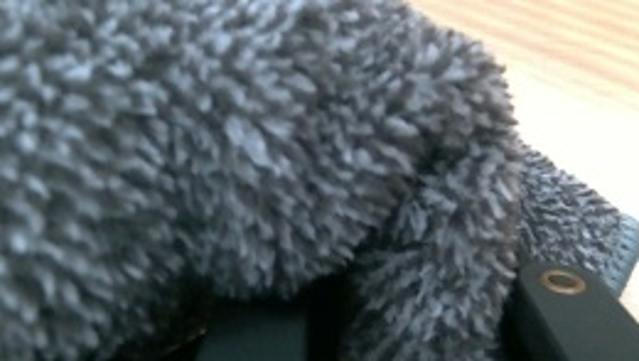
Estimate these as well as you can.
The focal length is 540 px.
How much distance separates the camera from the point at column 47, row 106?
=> 5.7 centimetres
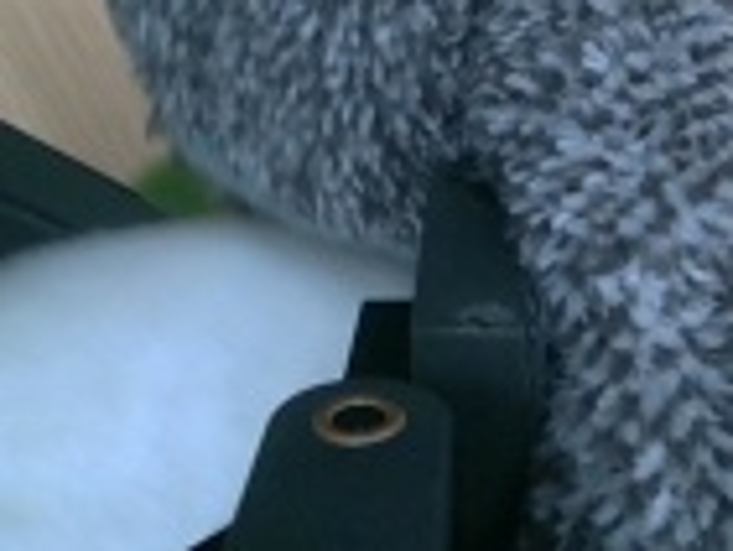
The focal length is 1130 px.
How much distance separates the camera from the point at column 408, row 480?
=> 6.7 centimetres
